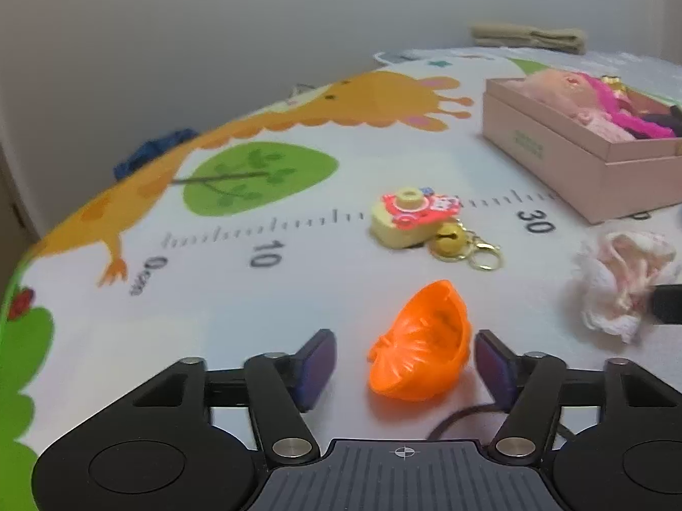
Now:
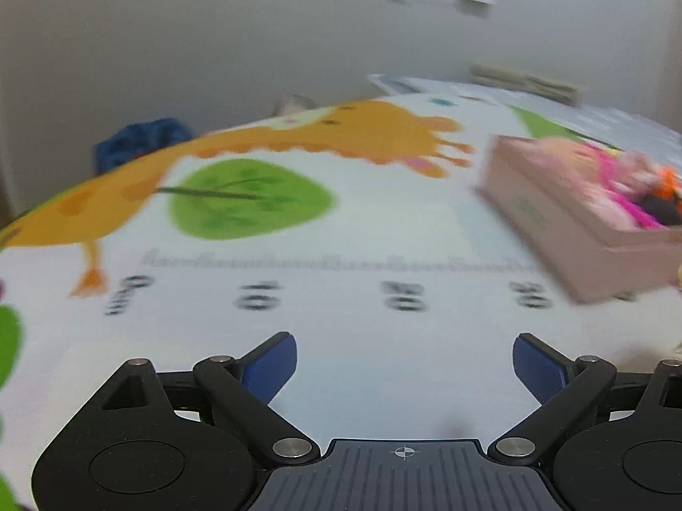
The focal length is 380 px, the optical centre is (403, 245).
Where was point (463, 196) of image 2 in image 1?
[463, 143]
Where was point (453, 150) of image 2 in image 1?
[451, 104]
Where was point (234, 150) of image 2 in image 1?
[239, 137]
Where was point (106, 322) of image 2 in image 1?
[126, 303]
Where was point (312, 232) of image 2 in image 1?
[315, 194]
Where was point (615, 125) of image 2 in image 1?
[622, 66]
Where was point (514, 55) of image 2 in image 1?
[511, 13]
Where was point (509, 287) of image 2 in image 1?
[512, 216]
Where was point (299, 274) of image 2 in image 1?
[303, 231]
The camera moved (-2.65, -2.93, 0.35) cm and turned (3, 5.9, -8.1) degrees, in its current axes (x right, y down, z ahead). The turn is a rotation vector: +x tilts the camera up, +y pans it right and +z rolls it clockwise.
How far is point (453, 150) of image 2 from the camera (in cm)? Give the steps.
Same point in image 1: (451, 104)
Lens distortion: too large to triangulate
Estimated depth: about 49.9 cm
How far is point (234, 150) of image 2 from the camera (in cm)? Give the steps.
Same point in image 1: (239, 137)
Lens distortion: too large to triangulate
Estimated depth: about 39.1 cm
